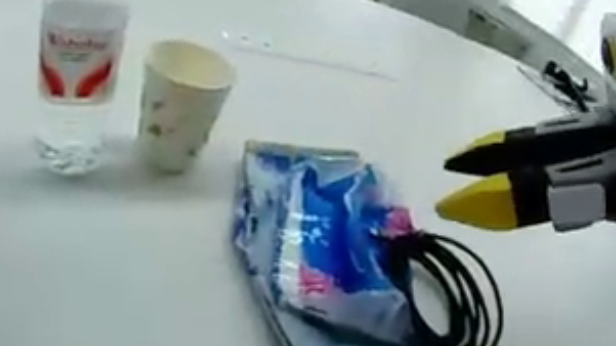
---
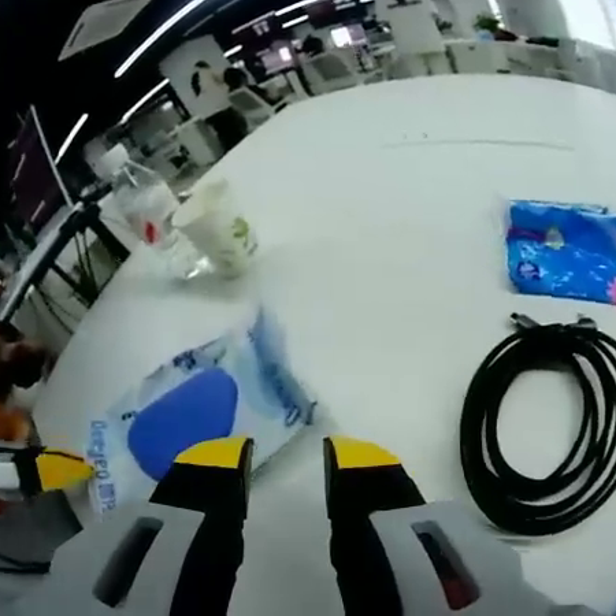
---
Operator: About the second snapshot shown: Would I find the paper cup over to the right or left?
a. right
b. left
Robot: b. left
